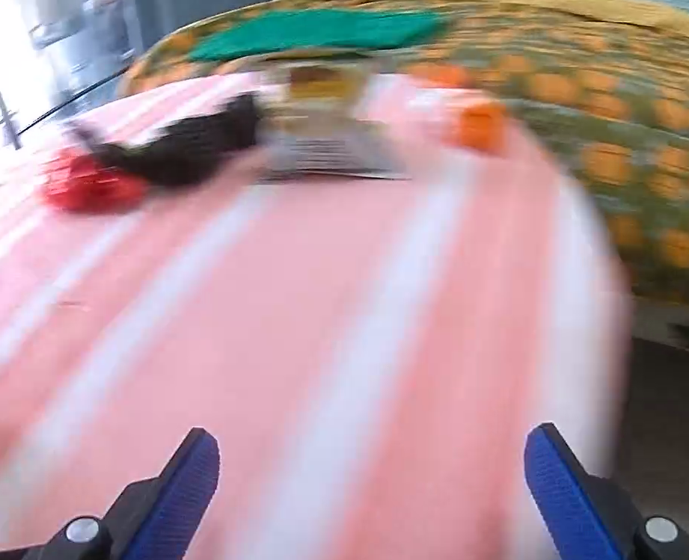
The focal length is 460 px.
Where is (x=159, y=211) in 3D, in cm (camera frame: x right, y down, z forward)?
(-12.3, -4.7, 28.8)

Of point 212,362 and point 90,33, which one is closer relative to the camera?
point 212,362

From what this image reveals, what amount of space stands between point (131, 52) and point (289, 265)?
252.6 cm

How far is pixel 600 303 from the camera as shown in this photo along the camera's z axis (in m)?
0.190

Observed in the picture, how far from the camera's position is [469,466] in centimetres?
13.7

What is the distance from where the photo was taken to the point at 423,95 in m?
0.341

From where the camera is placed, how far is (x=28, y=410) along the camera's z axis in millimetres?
169

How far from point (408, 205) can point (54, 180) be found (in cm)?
26.8

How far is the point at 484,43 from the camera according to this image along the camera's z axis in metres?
0.513

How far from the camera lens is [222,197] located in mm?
290

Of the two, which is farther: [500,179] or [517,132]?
[517,132]

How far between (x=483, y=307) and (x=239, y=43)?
611 millimetres

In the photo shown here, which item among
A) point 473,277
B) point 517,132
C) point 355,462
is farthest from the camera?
point 517,132

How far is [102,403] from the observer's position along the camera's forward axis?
0.171 metres

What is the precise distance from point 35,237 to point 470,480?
1.091 ft

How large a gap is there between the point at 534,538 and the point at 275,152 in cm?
25.9

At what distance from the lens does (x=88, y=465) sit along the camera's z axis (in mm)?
148

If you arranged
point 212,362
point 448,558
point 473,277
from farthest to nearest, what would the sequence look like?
point 473,277
point 212,362
point 448,558

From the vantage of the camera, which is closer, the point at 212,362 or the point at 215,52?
the point at 212,362

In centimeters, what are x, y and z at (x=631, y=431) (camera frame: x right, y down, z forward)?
(44.7, 22.9, 58.7)

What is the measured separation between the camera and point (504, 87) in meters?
0.442

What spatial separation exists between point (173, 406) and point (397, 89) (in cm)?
37.2

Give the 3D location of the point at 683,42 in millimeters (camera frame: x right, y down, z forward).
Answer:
(734, -554, 713)
